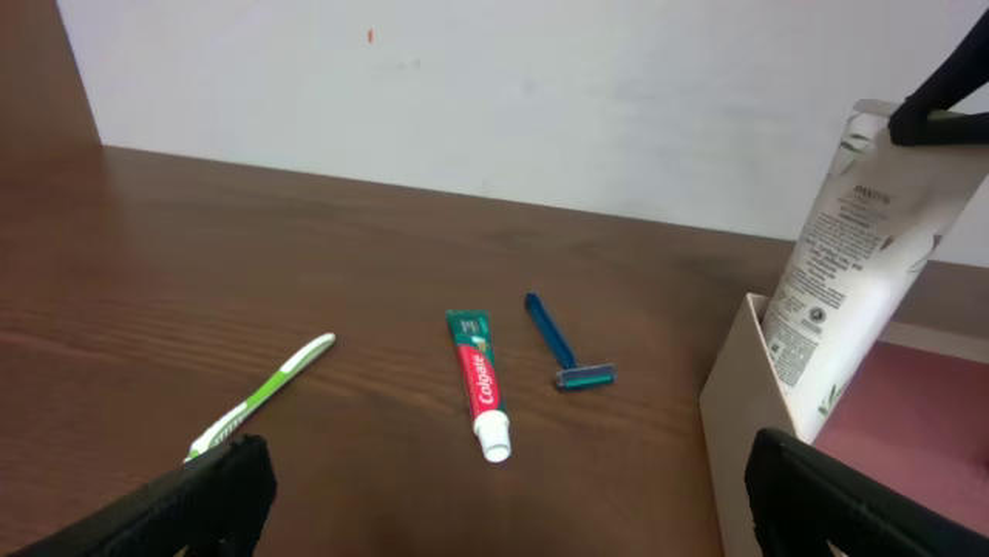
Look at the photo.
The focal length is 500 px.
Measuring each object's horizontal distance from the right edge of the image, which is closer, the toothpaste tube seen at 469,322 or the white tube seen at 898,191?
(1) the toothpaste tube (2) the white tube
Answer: 2
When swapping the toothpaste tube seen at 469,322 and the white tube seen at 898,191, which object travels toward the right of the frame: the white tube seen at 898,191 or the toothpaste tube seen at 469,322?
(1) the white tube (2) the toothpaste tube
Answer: 2
